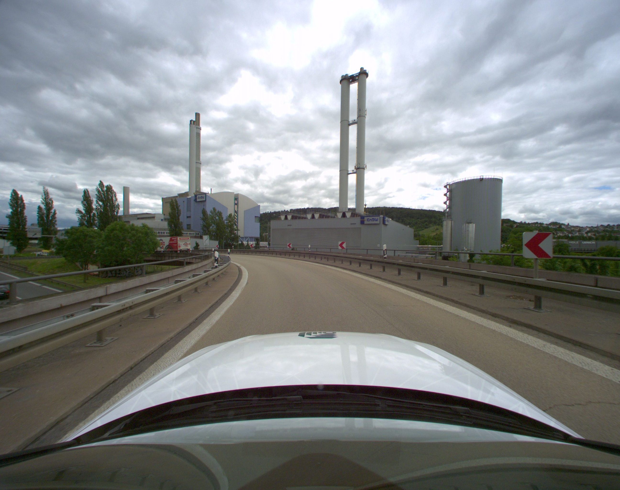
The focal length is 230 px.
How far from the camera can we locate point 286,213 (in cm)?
7425

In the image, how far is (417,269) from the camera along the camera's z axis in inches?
315

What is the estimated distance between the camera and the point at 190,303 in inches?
239

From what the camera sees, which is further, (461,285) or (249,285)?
(249,285)

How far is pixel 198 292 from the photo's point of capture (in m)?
7.52

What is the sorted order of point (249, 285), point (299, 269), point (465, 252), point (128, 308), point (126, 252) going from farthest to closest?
point (126, 252)
point (299, 269)
point (249, 285)
point (465, 252)
point (128, 308)

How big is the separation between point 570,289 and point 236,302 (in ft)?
22.8

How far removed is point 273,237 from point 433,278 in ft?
230

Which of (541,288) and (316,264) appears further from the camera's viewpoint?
(316,264)

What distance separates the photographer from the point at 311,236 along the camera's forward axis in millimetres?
68468

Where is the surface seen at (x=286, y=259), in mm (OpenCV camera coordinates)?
(-2959, 1629, 24416)

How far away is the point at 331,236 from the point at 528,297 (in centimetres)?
6045

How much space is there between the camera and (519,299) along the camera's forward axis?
17.0 ft

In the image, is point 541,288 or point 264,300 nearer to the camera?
point 541,288

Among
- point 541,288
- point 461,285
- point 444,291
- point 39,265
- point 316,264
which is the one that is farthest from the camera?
point 39,265

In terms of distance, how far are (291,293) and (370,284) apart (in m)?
2.84

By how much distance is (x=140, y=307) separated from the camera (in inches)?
158

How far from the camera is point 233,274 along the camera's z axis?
12909 mm

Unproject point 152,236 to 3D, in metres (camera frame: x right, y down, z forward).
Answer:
(-24.95, -1.06, 35.63)

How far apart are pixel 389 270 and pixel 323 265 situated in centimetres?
569

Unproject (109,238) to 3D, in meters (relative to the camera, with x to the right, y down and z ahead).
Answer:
(-29.06, -0.67, 32.95)

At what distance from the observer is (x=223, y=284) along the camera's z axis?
934 centimetres

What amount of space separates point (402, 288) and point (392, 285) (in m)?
0.63
